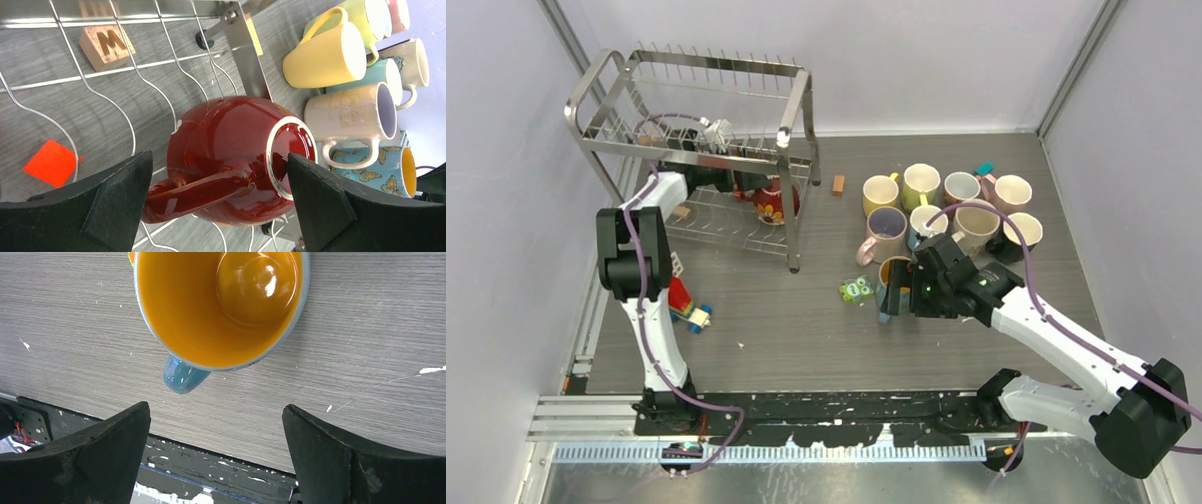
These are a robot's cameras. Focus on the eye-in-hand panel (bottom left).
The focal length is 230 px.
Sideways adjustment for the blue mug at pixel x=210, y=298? 0.005 m left, roughly.
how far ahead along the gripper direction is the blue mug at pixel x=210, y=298 Estimated 0.093 m.
